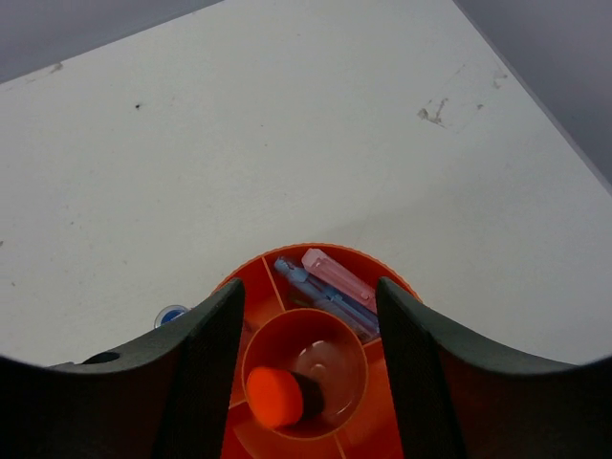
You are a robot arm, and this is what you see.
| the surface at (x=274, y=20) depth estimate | 43.2 centimetres |
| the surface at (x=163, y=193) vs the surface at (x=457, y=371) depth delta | 29.3 centimetres |
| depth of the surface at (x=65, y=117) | 40.5 centimetres |
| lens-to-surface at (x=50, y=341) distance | 31.9 centimetres |
